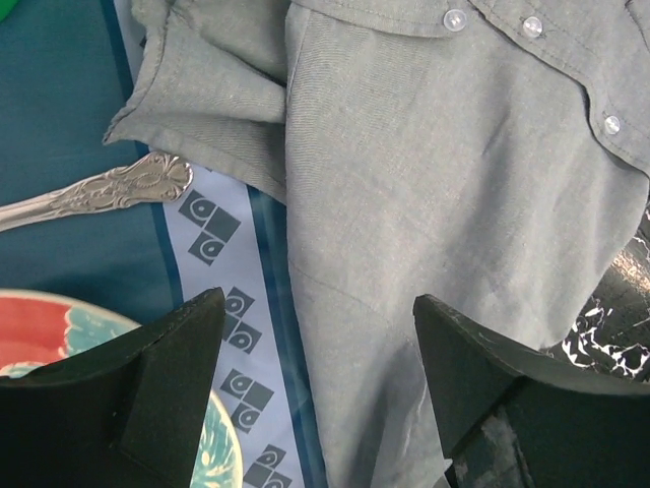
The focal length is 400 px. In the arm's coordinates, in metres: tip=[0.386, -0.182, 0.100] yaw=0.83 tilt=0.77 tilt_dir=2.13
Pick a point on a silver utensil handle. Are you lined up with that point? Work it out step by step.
Silver utensil handle: at (111, 194)
Spot straight below the gripper: (294, 270)
Gap right in the picture ≈ -0.090 m
Gap up in the picture ≈ 0.039 m
Picture right, in the arm's axes = (cos(yaw), sin(yaw)) = (cos(0.83), sin(0.83)) = (0.675, 0.738)
Picture up, in the arm's axes = (-sin(yaw), cos(yaw)) = (-0.738, 0.675)
Move = gap right × picture right + gap up × picture up = -0.090 × (0.675, 0.738) + 0.039 × (-0.738, 0.675) = (-0.090, -0.040) m
Goal = tip + move = (0.386, -0.182) + (-0.090, -0.040) = (0.296, -0.222) m
Distance to move = √((-0.090)² + (-0.040)²) = 0.098 m
Lined up (within 0.02 m)? 0.098 ≥ 0.02, so no
